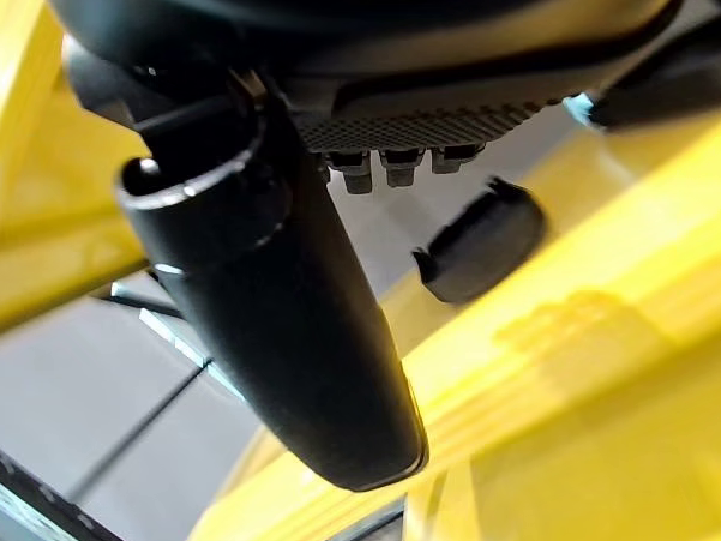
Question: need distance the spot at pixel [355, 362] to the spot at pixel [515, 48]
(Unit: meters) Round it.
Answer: It comes to 0.06 m.

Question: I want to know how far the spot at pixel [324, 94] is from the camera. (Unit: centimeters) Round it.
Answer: About 5 cm from the camera.

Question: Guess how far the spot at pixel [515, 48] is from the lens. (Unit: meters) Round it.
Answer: About 0.05 m from the camera.

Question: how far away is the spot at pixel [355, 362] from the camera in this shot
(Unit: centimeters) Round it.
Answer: The spot at pixel [355, 362] sits about 7 cm away.

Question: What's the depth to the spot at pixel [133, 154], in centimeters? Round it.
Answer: Maybe 32 cm.

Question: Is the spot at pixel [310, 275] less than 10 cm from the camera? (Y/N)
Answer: Y

